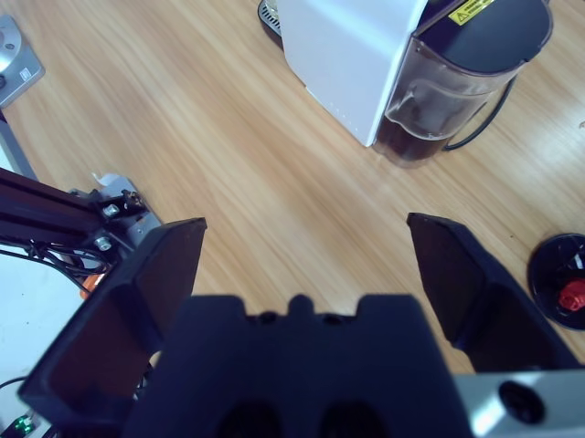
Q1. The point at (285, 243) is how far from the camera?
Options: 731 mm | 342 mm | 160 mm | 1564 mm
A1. 342 mm

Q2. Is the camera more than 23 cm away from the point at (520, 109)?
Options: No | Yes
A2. Yes

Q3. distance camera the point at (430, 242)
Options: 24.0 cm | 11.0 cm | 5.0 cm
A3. 11.0 cm

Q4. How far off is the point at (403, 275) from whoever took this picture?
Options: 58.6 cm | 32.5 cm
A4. 32.5 cm

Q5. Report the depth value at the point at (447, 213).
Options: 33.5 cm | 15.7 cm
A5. 33.5 cm

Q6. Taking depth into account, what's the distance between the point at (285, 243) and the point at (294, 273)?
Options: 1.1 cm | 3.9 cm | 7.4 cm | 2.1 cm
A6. 3.9 cm

